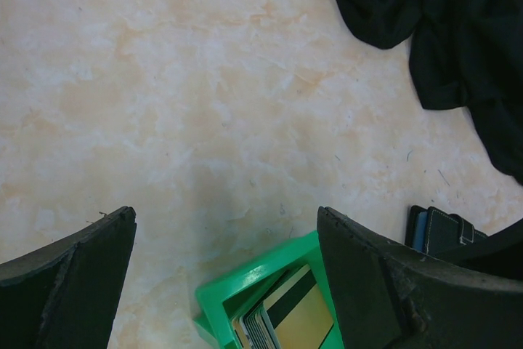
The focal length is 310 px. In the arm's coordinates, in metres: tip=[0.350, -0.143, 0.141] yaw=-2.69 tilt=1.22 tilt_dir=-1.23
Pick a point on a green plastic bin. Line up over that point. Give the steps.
Green plastic bin: at (219, 294)
Going straight down, the gripper lands at: (182, 245)
Gap right in the image ≈ 0.012 m
Gap up in the image ≈ -0.037 m
Image right, in the arm's axes = (cos(yaw), sin(yaw)) = (cos(-2.69), sin(-2.69)) = (-0.900, -0.436)
Image up, in the arm's axes = (-sin(yaw), cos(yaw)) = (0.436, -0.900)
Move = gap right × image right + gap up × image up = 0.012 × (-0.900, -0.436) + (-0.037) × (0.436, -0.900) = (-0.027, 0.028) m
Target = tip + move = (0.350, -0.143) + (-0.027, 0.028) = (0.323, -0.115) m
Distance to move = √((-0.027)² + 0.028²) = 0.039 m
Lined up to begin with (within 0.02 m)? 0.039 ≥ 0.02, so no
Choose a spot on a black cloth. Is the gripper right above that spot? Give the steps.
Black cloth: at (469, 45)
Going straight down, the gripper lands at: (182, 245)
Gap right in the image ≈ 0.335 m
Gap up in the image ≈ 0.246 m
Image right, in the arm's axes = (cos(yaw), sin(yaw)) = (cos(-2.69), sin(-2.69)) = (-0.900, -0.436)
Image up, in the arm's axes = (-sin(yaw), cos(yaw)) = (0.436, -0.900)
Move = gap right × image right + gap up × image up = 0.335 × (-0.900, -0.436) + 0.246 × (0.436, -0.900) = (-0.194, -0.367) m
Target = tip + move = (0.350, -0.143) + (-0.194, -0.367) = (0.156, -0.510) m
Distance to move = √((-0.194)² + (-0.367)²) = 0.415 m
Lined up (within 0.02 m)? 0.415 ≥ 0.02, so no
